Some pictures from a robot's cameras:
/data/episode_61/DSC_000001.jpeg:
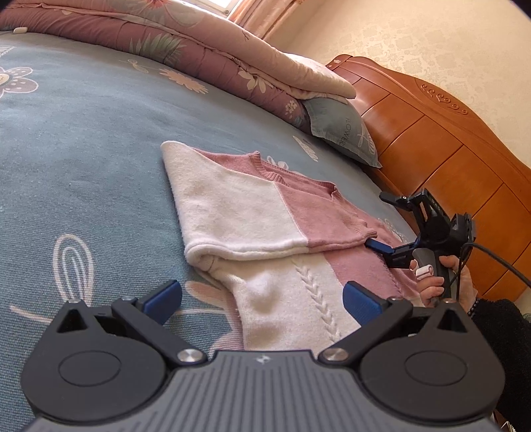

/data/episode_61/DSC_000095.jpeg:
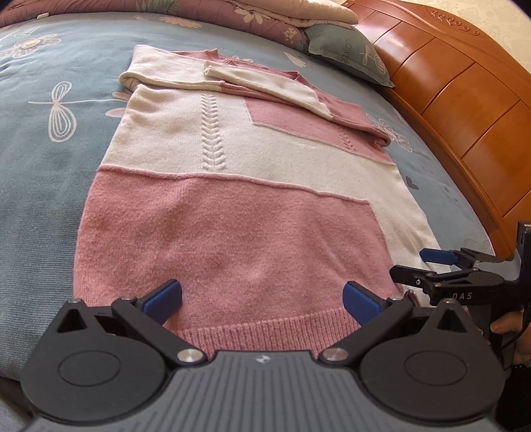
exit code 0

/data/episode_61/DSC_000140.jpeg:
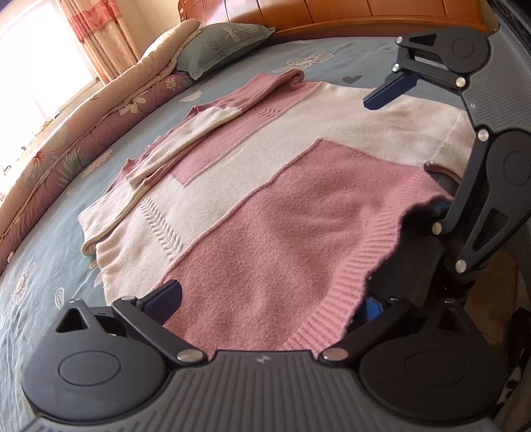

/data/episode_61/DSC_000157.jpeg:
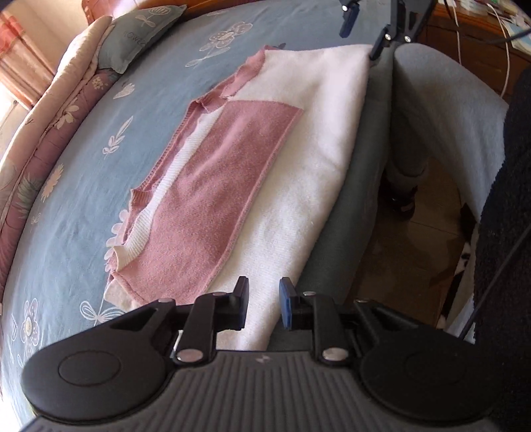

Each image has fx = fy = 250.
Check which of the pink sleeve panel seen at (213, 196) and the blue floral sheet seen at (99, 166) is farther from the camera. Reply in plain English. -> My answer is the blue floral sheet.
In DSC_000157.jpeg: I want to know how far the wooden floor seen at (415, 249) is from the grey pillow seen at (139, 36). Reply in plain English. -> They're about 1216mm apart.
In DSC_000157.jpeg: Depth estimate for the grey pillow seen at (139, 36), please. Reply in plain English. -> 664mm or so.
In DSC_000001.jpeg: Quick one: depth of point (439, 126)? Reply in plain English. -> It's roughly 894mm from the lens.
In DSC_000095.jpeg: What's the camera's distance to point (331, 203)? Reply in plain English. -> 257mm, roughly.
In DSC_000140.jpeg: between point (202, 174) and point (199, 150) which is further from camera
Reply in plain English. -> Probably point (199, 150).
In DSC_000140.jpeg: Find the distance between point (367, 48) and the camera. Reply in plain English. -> Roughly 475mm from the viewpoint.
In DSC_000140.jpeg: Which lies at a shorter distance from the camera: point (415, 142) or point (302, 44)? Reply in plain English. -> Point (415, 142).
